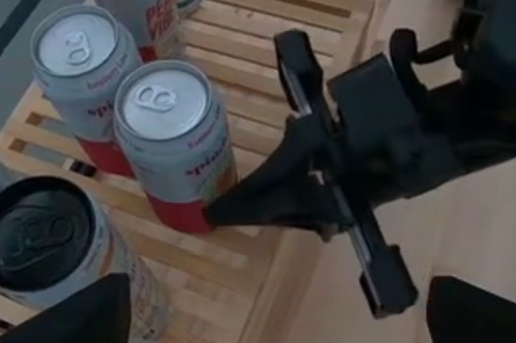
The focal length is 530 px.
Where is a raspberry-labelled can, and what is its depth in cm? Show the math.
Pixel: (82, 44)
Edge pixels: (79, 142), (89, 5)
Apparent size = √((89 - 79)² + (142 - 5)²) = 137 px
Physical size ≈ 8.9 cm
Depth = focal length · physical size / apparent size = 530 · 8.9 / 137 = 34.4 cm
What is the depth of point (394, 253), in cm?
27.9
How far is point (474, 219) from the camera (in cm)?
54.9
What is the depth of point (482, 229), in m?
0.545
